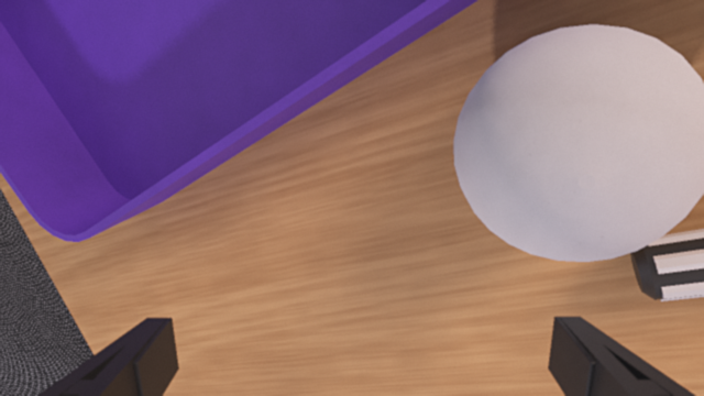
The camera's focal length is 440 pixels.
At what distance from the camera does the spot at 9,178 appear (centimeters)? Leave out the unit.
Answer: 19.9
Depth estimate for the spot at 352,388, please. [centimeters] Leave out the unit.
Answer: 23.6
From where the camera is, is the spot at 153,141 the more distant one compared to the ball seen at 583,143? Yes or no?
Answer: yes
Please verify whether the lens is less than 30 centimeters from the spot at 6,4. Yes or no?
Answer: yes
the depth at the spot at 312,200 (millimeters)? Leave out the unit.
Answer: 204
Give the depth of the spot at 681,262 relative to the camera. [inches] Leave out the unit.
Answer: 5.6
